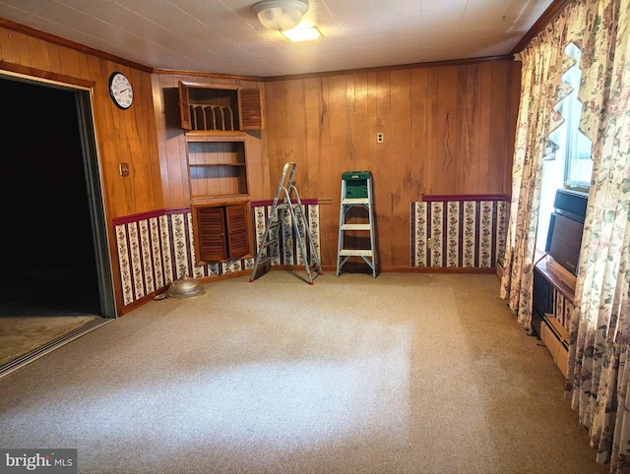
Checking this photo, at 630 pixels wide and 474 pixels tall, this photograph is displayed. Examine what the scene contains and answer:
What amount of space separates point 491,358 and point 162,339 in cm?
236

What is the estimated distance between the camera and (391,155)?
4672mm

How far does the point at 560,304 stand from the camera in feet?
8.68

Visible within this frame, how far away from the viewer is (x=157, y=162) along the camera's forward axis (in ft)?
14.0

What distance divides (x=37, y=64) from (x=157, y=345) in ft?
7.27

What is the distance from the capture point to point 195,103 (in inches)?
187

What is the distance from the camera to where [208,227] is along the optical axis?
4.60 meters

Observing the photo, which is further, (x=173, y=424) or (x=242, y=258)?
(x=242, y=258)

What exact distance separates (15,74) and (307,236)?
3117mm

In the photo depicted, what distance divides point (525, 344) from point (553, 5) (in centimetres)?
226

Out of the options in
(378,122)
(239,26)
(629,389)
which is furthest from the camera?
(378,122)

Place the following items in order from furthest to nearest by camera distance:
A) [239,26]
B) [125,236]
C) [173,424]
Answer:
1. [125,236]
2. [239,26]
3. [173,424]

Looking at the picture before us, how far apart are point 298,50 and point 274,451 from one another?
3.25 metres

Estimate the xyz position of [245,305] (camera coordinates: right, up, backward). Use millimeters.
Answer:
(-649, -640, -3906)

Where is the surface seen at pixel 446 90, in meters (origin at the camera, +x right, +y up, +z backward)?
(1.40, 1.55, -4.43)

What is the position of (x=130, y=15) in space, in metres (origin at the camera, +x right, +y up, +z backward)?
(-1.21, 1.46, -2.74)

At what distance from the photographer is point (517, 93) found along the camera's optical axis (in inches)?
157

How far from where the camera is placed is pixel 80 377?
2.67 m

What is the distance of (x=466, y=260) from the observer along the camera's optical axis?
4.68 meters

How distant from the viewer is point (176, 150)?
4.43 m

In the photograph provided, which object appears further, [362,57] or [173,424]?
[362,57]

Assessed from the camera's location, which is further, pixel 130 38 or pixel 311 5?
pixel 130 38

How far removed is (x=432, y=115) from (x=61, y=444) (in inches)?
166
